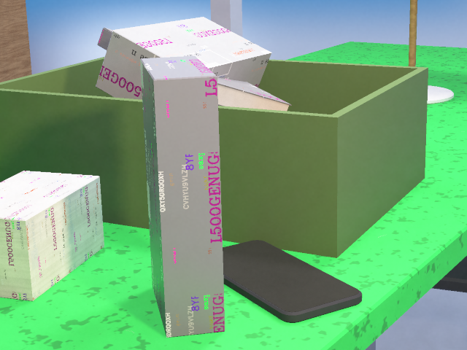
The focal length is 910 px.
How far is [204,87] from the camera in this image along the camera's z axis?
584mm

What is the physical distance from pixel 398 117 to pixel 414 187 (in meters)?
0.106

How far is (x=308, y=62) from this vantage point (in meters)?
1.005

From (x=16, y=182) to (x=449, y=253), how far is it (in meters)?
0.378

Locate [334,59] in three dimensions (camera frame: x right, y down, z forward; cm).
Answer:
(19.9, -22.7, 179.7)

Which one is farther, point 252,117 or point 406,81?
point 406,81

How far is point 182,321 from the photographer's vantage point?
2.049 ft

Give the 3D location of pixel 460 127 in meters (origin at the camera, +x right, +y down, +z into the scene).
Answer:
(0.299, -0.062, 1.206)

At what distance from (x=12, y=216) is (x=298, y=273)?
22.2 cm

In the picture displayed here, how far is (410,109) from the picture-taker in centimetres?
90.8

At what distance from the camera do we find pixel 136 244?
0.807 metres

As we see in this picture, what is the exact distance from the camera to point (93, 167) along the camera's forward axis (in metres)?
0.858

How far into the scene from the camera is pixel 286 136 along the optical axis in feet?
2.479

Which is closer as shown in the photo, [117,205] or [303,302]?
[303,302]

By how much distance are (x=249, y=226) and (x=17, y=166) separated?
256 millimetres

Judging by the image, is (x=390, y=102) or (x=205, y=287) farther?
(x=390, y=102)

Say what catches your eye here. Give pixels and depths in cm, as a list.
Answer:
- box (47, 230): 70.5 cm

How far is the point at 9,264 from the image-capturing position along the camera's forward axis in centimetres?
68.9
